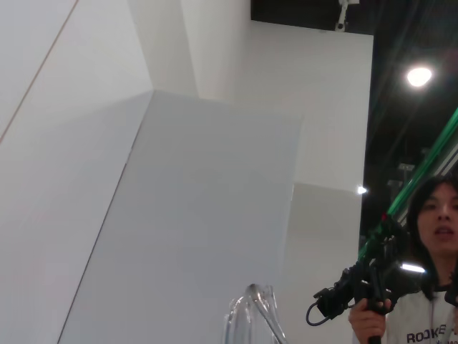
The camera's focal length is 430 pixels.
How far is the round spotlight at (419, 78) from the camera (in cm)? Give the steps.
True size ≈ 17.5 cm
Edge pixels: (419, 66), (419, 87)
Apparent size = 87 - 66 = 21 px
Depth = focal length · true size / apparent size = 430 · 17.5 / 21 = 358.3 cm
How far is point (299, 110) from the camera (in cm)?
241.6
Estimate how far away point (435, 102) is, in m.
3.81
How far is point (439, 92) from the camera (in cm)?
371.3
